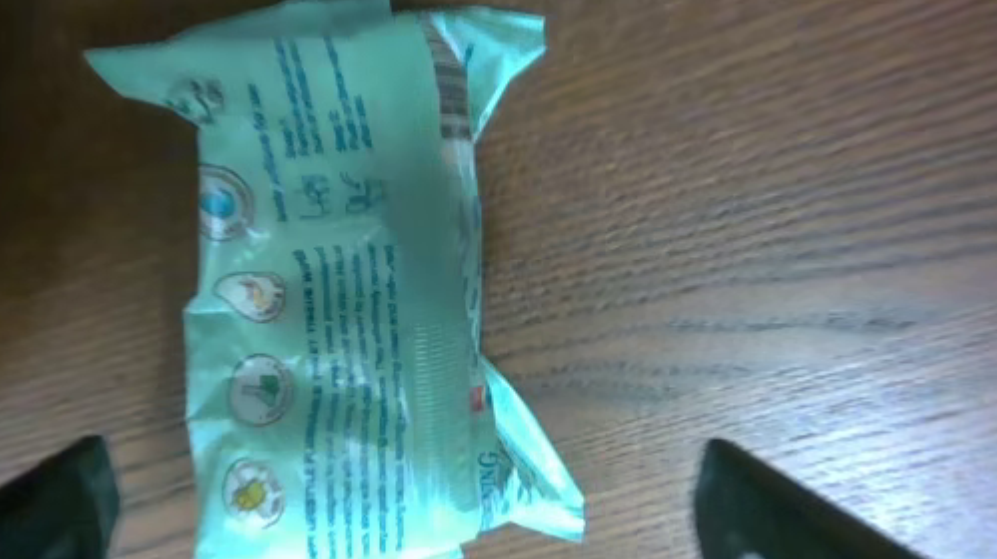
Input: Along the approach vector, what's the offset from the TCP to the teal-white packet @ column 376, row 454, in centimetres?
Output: 1.4
